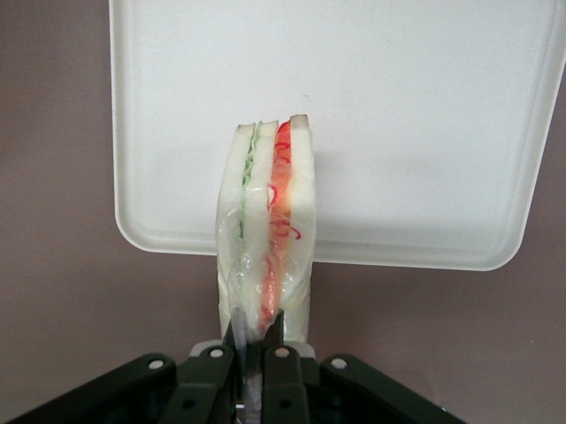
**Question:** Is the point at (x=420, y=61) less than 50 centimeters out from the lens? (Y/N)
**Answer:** Y

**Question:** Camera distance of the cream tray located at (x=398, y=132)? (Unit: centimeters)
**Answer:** 30.8

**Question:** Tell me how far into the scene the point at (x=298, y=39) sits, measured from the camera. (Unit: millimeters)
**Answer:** 287

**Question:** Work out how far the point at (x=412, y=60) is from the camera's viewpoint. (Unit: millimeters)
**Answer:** 295

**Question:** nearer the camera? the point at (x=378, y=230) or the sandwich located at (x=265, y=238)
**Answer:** sandwich located at (x=265, y=238)

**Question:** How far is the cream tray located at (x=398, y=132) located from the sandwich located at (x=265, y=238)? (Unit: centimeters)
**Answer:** 20.4

